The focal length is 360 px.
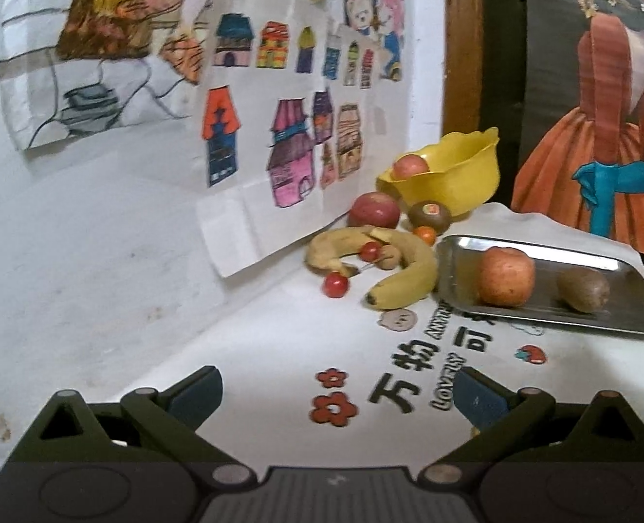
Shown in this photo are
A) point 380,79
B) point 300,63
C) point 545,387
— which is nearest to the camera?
point 545,387

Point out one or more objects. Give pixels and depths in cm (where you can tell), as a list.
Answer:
- red apple (375, 210): 48.1 cm
- yellow bowl (451, 178): 49.7 cm
- dark framed painting (617, 91): 61.3 cm
- small orange fruit (426, 235)
- kiwi (583, 289): 30.6 cm
- white printed cloth (286, 349): 28.2 cm

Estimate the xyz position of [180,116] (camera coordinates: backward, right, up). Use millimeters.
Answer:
(-234, -103, 107)

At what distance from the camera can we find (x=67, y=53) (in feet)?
0.46

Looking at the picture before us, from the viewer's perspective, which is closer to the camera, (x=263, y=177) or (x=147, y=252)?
(x=147, y=252)

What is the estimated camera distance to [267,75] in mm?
302

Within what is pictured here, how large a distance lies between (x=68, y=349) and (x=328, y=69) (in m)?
0.39

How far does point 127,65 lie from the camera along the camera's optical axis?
18.2cm

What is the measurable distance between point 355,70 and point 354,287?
30.1cm

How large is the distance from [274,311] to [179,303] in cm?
9.1

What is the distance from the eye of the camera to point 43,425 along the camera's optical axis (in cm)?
6.3

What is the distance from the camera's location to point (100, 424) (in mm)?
68

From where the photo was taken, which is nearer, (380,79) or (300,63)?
(300,63)

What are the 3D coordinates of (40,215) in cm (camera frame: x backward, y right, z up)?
(-15.8, -16.1, 2.9)

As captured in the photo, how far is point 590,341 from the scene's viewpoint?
27.6 centimetres

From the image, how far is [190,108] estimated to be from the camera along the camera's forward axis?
0.24m

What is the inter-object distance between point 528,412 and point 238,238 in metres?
0.27

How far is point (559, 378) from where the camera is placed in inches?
9.35
